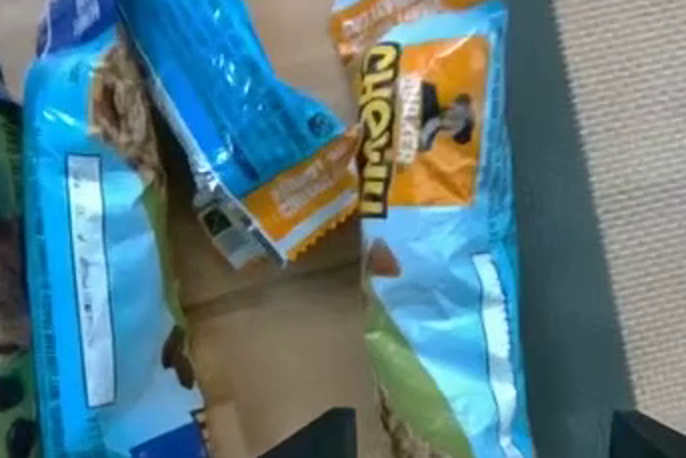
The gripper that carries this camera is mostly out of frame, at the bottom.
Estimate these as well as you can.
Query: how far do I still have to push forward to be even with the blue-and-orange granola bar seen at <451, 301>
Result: 22 mm
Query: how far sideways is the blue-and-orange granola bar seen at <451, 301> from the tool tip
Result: left 5 mm
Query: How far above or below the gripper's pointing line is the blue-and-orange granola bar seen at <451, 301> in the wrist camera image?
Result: up 17 mm
